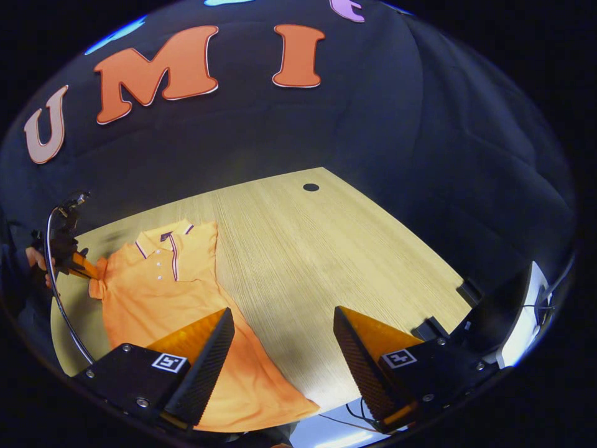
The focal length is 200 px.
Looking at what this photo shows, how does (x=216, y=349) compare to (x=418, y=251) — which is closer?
(x=216, y=349)

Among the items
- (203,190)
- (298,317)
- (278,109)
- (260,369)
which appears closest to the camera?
(260,369)

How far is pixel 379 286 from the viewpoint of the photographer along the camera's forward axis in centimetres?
33.9

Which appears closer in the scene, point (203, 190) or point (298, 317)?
point (298, 317)

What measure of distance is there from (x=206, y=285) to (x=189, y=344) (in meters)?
0.275

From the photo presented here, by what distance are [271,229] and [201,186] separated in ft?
1.096

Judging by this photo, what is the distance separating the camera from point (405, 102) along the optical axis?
46.9 centimetres

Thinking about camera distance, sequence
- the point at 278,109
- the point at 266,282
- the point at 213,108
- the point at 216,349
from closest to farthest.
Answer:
the point at 216,349 < the point at 266,282 < the point at 213,108 < the point at 278,109

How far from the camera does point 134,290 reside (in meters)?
0.285

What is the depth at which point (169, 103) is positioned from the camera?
0.350 metres

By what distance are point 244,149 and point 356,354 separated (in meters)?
0.636

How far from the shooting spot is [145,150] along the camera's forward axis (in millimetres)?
417

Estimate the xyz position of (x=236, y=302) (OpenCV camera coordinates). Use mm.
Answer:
(-105, 155, 312)

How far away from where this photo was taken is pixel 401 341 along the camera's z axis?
0.082 metres

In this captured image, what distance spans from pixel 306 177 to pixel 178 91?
0.536m

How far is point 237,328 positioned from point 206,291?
100mm

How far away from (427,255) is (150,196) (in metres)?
0.834

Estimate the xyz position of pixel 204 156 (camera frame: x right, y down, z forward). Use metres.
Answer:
(-0.284, -0.240, 0.533)

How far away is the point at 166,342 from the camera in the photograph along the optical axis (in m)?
0.073

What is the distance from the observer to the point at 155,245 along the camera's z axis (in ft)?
1.302

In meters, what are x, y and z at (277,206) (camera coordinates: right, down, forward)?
(-0.058, -0.057, 0.557)

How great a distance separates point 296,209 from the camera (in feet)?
1.783

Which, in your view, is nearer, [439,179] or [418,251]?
[418,251]
